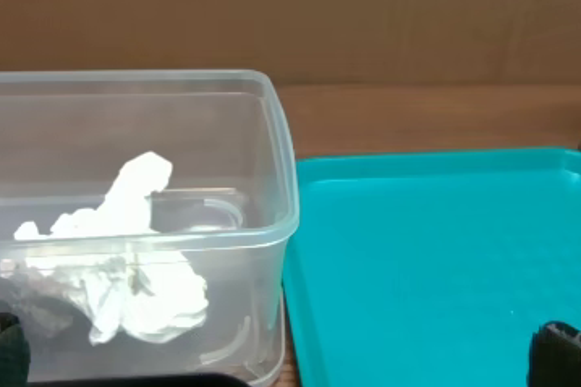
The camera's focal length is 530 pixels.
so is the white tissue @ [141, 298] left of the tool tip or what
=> Yes.
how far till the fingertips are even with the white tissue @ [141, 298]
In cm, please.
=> 12.4 cm.
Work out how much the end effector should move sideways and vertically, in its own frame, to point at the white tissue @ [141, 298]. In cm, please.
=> Left by 6.6 cm; down by 9.9 cm.
